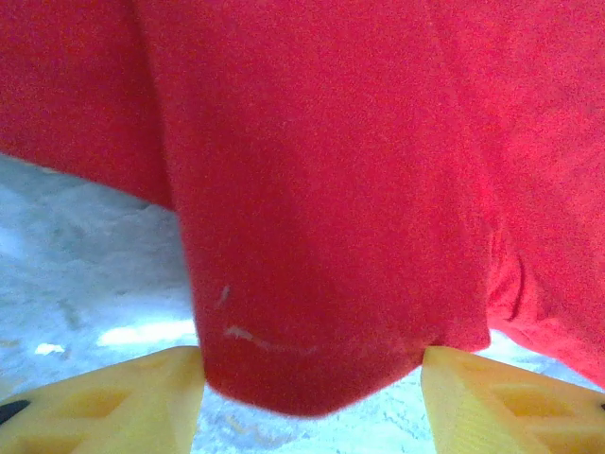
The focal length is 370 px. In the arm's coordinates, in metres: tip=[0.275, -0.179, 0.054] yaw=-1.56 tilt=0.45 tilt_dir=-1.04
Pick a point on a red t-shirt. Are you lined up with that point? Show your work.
Red t-shirt: at (331, 189)
Where the gripper would land: (300, 350)
Gap right in the picture: about 0.012 m
Gap up in the picture: about 0.043 m
Picture right, in the arm's axes = (cos(yaw), sin(yaw)) = (cos(-1.56), sin(-1.56)) = (0.011, -1.000)
Picture up, in the arm's axes = (-sin(yaw), cos(yaw)) = (1.000, 0.011)
Move = gap right * picture right + gap up * picture up = 0.012 * (0.011, -1.000) + 0.043 * (1.000, 0.011) = (0.043, -0.012) m
Goal = tip + move = (0.275, -0.179) + (0.043, -0.012) = (0.318, -0.191) m
Distance to move = sqrt(0.043^2 + (-0.012)^2) = 0.045 m
Lined up (within 0.02 m)? 0.045 >= 0.02, so no
